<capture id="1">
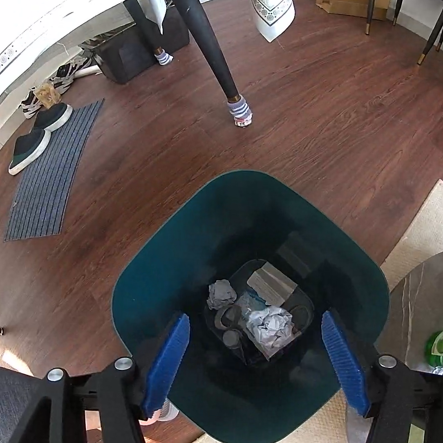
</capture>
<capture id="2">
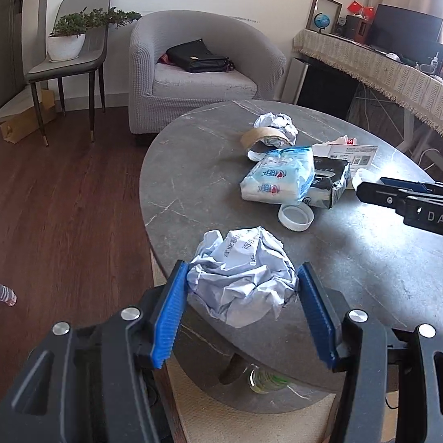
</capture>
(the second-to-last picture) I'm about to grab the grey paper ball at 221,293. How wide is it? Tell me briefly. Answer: Best guess: 5.1 cm.
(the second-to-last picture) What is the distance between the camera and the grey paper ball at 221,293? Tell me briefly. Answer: Roughly 44.5 cm from the viewpoint.
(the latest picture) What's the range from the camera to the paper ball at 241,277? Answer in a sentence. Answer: I'd say 10.3 cm.
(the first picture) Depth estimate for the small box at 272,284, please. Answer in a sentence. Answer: Its depth is about 44.2 cm.
